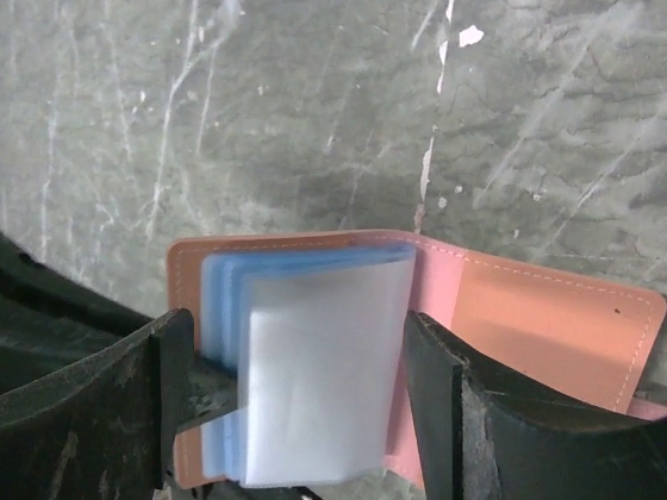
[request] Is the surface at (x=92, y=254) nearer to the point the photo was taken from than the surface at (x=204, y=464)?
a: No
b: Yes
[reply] a: No
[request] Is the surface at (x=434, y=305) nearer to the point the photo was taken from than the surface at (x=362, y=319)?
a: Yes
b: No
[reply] b: No
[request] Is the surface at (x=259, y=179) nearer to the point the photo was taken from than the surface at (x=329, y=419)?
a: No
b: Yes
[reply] a: No
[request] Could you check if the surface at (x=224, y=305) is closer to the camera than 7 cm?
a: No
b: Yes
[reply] a: No
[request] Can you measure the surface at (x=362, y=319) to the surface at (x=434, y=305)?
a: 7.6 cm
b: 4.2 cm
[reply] b: 4.2 cm
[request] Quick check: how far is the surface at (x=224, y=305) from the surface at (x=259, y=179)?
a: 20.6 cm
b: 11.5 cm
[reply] b: 11.5 cm
